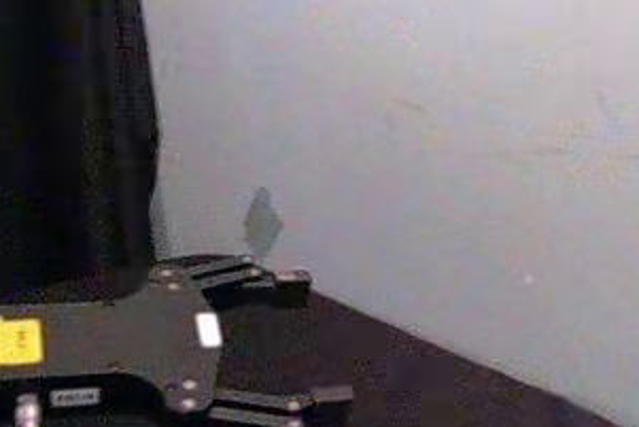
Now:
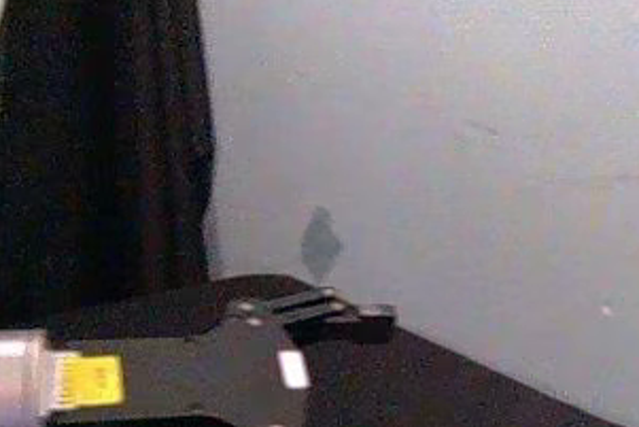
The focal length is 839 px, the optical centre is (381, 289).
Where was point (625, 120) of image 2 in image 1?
[539, 96]
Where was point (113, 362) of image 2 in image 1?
[34, 324]
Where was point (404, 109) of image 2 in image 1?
[336, 89]
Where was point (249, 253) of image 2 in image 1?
[194, 233]
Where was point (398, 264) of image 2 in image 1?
[334, 241]
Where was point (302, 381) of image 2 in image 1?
[216, 340]
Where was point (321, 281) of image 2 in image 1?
[262, 259]
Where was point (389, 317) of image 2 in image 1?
[305, 282]
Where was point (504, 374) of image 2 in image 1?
[434, 344]
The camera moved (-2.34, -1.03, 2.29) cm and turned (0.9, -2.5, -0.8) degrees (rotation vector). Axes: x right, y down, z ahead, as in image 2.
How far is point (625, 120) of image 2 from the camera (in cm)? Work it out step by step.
Match in image 1: (539, 96)
Lens distortion: small
With the camera's turn undone = (539, 96) rotated by (-0.9, 2.5, 0.8) degrees = (579, 111)
Parallax in x = 579 - 625 = -46 px
Pixels from centre = 579 - 381 = 198 px
Depth = (focal length · move right - pixels from centre · move ahead) / parallax = (839 · (-2.34) - 198 · 2.29) / (-46) = (-1963.26 - 453.42) / (-46) = -2416.68 / (-46) = 52.5 cm
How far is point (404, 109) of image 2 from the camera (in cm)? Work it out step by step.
Match in image 1: (336, 89)
Lens distortion: small
With the camera's turn undone = (336, 89) rotated by (-0.9, 2.5, 0.8) degrees = (375, 103)
Parallax in x = 375 - 404 = -29 px
Pixels from centre = 375 - 381 = -6 px
Depth = (focal length · move right - pixels from centre · move ahead) / parallax = (839 · (-2.34) - (-6) · 2.29) / (-29) = (-1963.26 - (-13.74)) / (-29) = -1949.52 / (-29) = 67.2 cm
